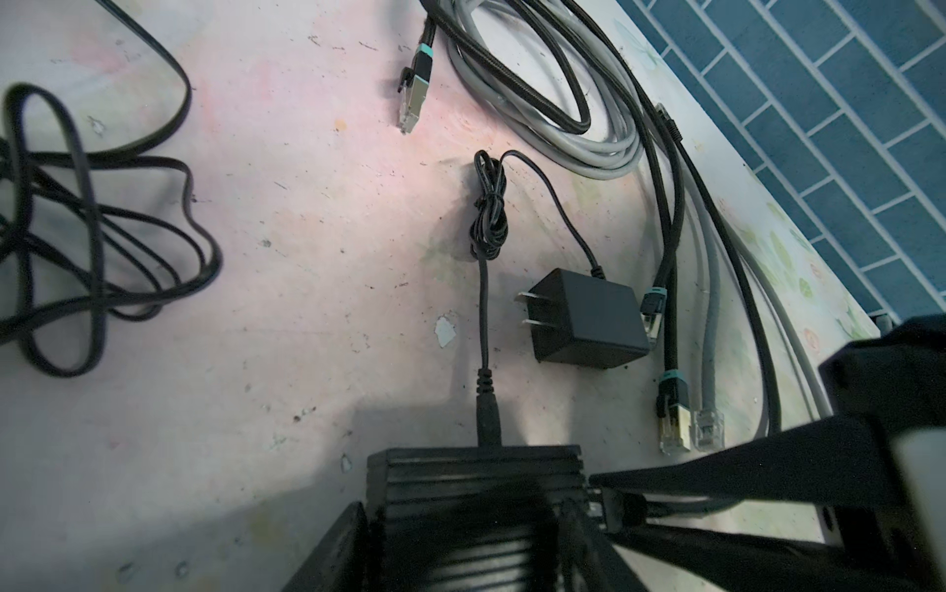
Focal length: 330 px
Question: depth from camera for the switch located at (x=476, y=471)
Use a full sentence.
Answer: The camera is separated from the switch located at (x=476, y=471) by 9.4cm.

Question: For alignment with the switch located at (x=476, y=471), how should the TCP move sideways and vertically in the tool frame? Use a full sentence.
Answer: In the wrist camera view, aligning the jaws with the switch located at (x=476, y=471) takes a move of 0.5cm right and 1.1cm up.

